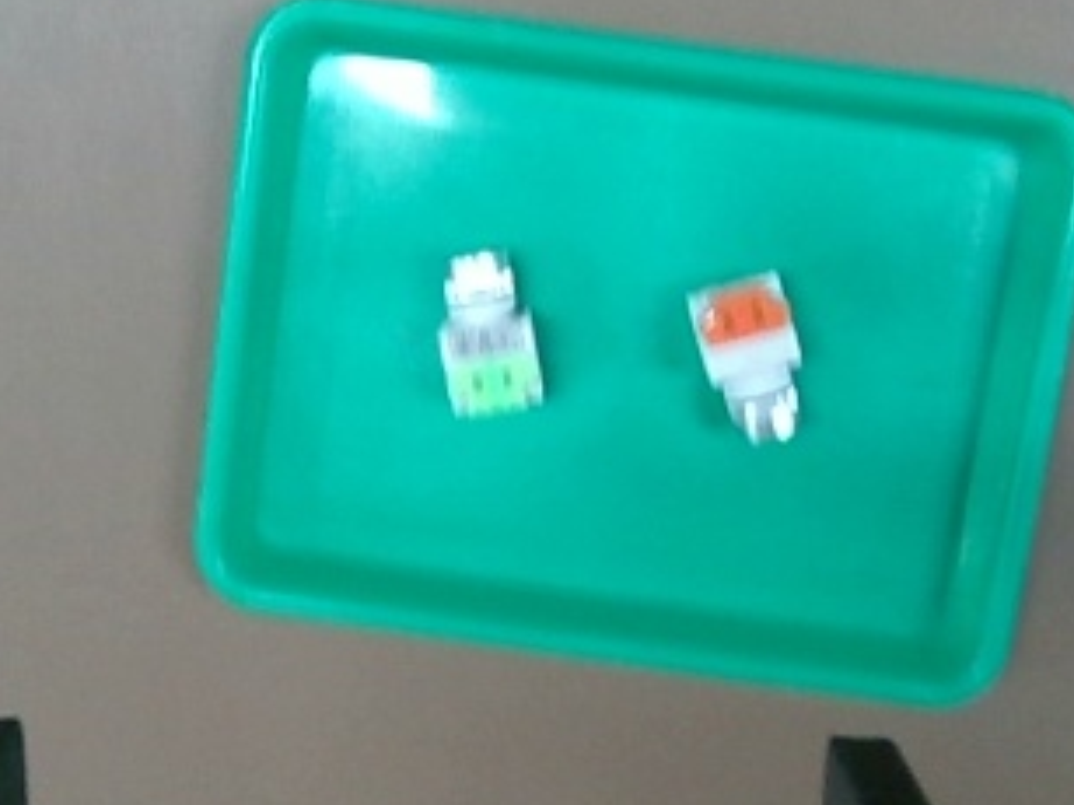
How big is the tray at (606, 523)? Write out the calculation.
Actual size ≈ 33.7 cm
Edge pixels: (223, 293), (1054, 409)
Apparent size = sqrt((1054 - 223)^2 + (409 - 293)^2) = 839 px
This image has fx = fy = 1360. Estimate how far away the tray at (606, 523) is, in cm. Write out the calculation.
Depth = focal length * actual size / apparent size = 1360 * 33.7 / 839 = 54.6 cm
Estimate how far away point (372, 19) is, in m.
0.530
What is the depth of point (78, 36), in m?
0.555
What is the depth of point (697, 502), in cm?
57.5
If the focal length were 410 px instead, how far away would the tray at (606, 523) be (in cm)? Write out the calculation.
Depth = focal length * actual size / apparent size = 410 * 33.7 / 839 = 16.5 cm
